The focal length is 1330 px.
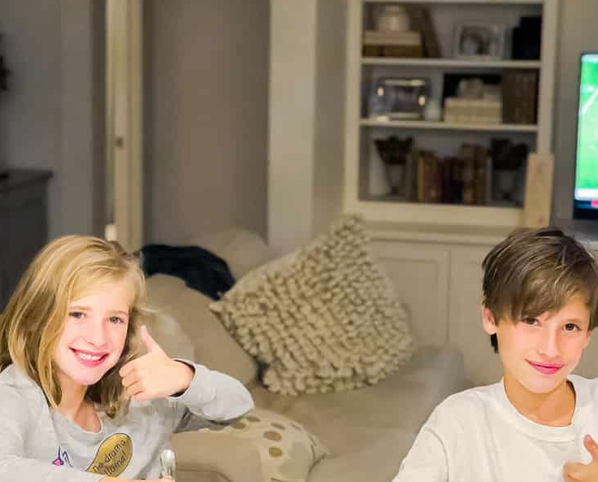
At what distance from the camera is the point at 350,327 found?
3906 mm

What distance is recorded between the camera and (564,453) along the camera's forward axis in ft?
5.85

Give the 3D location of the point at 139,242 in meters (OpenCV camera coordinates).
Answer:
(-0.80, 0.01, 6.63)

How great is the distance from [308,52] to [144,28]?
1.81 m

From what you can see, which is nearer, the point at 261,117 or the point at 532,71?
the point at 532,71

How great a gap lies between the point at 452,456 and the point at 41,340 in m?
0.58

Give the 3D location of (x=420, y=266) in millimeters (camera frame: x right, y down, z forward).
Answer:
(469, 98, 5133)

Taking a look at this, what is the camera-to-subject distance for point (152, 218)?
6.60 metres

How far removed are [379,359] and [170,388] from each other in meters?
2.17

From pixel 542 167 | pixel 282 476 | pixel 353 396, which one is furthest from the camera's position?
pixel 542 167

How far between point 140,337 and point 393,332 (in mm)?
2260

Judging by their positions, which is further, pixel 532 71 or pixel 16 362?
pixel 532 71

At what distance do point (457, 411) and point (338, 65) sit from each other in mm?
3563

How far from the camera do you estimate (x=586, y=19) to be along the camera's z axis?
18.0 feet

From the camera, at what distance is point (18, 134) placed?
6272 millimetres

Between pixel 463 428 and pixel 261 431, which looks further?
pixel 261 431

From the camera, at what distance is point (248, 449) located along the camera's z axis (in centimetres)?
266

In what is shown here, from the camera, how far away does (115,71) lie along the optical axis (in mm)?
6738

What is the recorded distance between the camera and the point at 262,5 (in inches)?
246

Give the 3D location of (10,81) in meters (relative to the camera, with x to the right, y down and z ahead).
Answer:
(-1.35, -0.75, 6.24)

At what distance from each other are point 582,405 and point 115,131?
5.03m

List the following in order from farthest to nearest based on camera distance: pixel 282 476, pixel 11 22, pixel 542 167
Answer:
pixel 11 22, pixel 542 167, pixel 282 476

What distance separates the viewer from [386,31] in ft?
17.6
